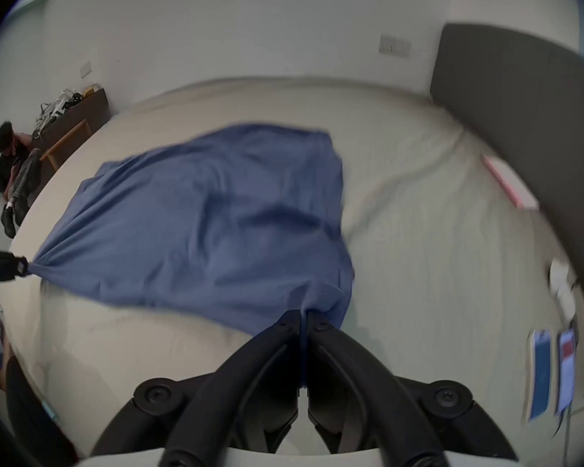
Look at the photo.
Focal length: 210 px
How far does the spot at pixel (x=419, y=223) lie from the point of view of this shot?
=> about 27.0 cm
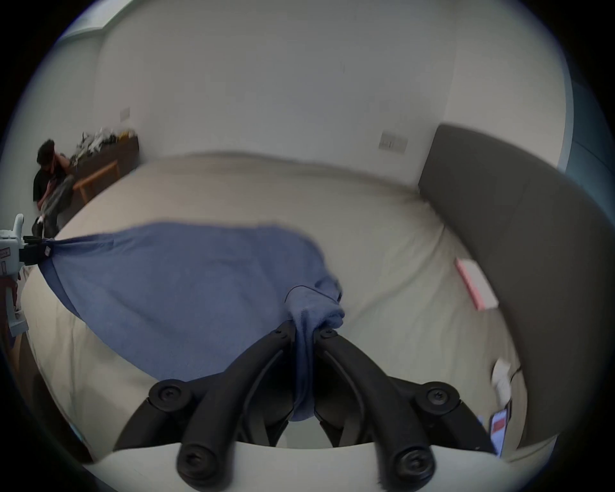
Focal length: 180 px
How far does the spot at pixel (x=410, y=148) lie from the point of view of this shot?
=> about 92.2 cm
